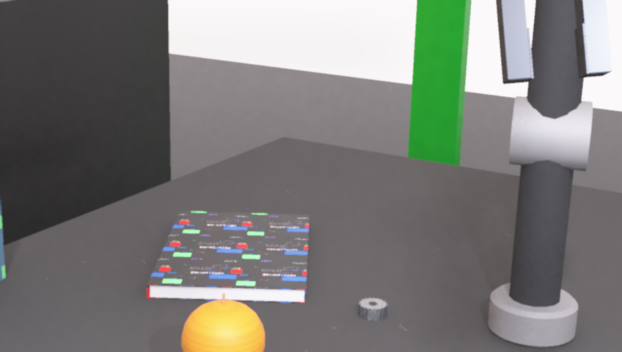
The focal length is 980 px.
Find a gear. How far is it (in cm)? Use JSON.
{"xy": [372, 309], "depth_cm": 92.8}
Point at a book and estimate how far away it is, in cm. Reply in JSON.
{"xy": [233, 258], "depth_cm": 103.6}
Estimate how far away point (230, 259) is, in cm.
103.4
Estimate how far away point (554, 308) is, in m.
0.885
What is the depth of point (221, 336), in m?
0.779
